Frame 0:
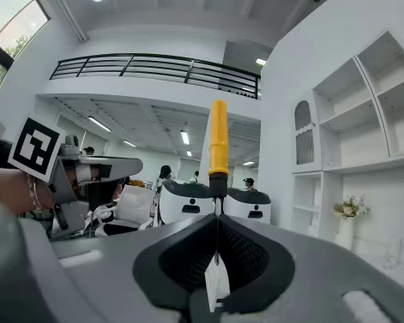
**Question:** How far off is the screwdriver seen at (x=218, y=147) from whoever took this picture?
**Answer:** I'd say 0.12 m.

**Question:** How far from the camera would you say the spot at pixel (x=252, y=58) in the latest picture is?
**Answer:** Somewhere near 2.96 m.

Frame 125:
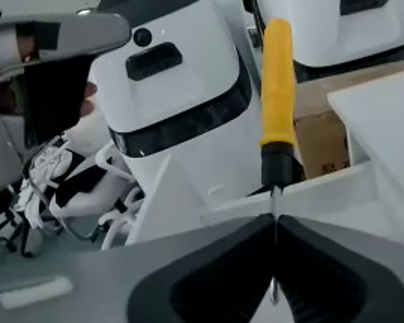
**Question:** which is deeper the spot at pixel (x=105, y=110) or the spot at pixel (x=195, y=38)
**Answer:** The spot at pixel (x=105, y=110) is farther.

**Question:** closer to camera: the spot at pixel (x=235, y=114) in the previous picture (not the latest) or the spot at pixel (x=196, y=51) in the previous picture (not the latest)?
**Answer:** The spot at pixel (x=235, y=114) in the previous picture (not the latest) is the nearer one.

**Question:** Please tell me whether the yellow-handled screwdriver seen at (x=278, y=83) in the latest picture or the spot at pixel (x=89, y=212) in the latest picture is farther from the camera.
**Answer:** The spot at pixel (x=89, y=212) in the latest picture lies farther out.

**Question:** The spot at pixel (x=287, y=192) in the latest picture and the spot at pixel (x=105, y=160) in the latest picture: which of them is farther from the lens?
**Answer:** I think the spot at pixel (x=105, y=160) in the latest picture.

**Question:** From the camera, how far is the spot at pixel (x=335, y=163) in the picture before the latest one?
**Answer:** I'd say 0.60 m.

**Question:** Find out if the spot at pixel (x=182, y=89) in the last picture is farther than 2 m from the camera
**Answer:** no

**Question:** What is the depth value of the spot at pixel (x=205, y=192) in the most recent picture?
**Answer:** 0.86 m.

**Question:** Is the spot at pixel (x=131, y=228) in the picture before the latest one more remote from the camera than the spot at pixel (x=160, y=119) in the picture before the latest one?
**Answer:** no

